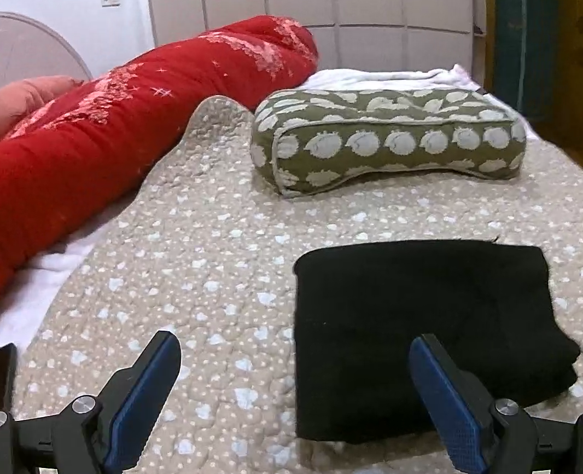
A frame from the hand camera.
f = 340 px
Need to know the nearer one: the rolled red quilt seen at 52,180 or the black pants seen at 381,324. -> black pants
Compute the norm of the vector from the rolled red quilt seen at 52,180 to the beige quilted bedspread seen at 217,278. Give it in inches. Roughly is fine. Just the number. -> 11
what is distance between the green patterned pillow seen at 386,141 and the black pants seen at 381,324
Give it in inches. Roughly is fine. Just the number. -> 11
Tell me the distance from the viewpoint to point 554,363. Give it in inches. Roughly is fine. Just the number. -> 6
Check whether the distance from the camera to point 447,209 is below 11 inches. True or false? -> False.
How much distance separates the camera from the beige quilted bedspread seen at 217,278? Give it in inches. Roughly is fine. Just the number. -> 13
